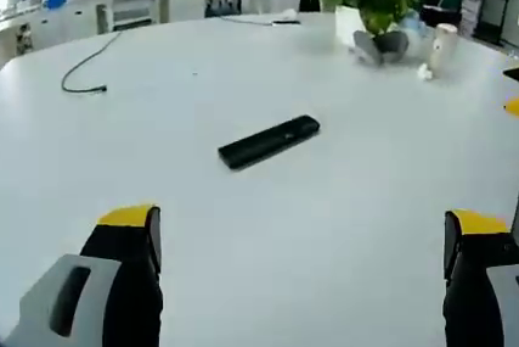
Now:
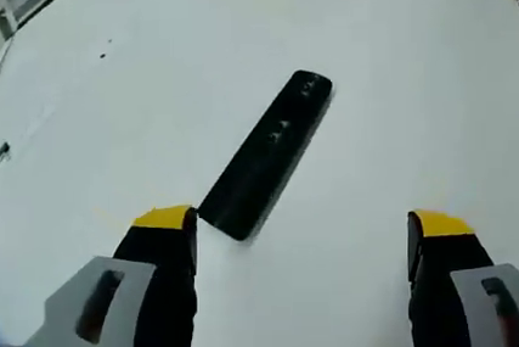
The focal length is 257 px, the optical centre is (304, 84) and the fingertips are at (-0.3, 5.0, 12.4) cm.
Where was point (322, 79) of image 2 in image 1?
[317, 125]
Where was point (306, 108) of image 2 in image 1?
[299, 133]
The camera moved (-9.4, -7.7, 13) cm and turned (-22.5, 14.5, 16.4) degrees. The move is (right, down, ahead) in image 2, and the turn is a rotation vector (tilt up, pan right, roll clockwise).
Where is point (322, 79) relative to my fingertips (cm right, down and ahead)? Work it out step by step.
Same point in image 1: (317, 125)
Lens distortion: small
Without the rotation = (317, 125) rotated by (22.5, -14.5, -16.4) degrees = (248, 27)
Shift in x = 248 - 322 = -74 px
Pixels from centre = 248 - 304 = -56 px
Depth = (focal length * move right - pixels from centre * move ahead) / shift = (257 * (-9.4) - (-56) * 13) / (-74) = (-2415.8 - (-728)) / (-74) = -1687.8 / (-74) = 22.8 cm
Right of the camera = (x - centre x) * depth / focal length = (322 - 304) * 22.8 / 257 = 1.6 cm
Down from the camera = (y - centre y) * depth / focal length = (79 - 84) * 22.8 / 257 = -0.4 cm
From the fingertips = (right, down, depth) - fingertips = (1.6, -0.4, 22.8) - (-0.3, 5.0, 12.4) = (1.9, -5.4, 10.4) cm
Would closing now pinch that exact spot? no
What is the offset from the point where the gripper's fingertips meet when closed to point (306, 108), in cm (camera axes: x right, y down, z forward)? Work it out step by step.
Same point in image 1: (299, 133)
Lens distortion: small
Without the rotation = (299, 133) rotated by (22.5, -14.5, -16.4) degrees = (232, 41)
Shift in x = 232 - 306 = -74 px
Pixels from centre = 232 - 304 = -72 px
Depth = (focal length * move right - pixels from centre * move ahead) / shift = (257 * (-9.4) - (-72) * 13) / (-74) = (-2415.8 - (-936)) / (-74) = -1479.8 / (-74) = 20.0 cm
Right of the camera = (x - centre x) * depth / focal length = (306 - 304) * 20.0 / 257 = 0.2 cm
Down from the camera = (y - centre y) * depth / focal length = (108 - 84) * 20.0 / 257 = 1.9 cm
From the fingertips = (right, down, depth) - fingertips = (0.2, 1.9, 20.0) - (-0.3, 5.0, 12.4) = (0.5, -3.1, 7.6) cm
Would closing now pinch that exact spot? no
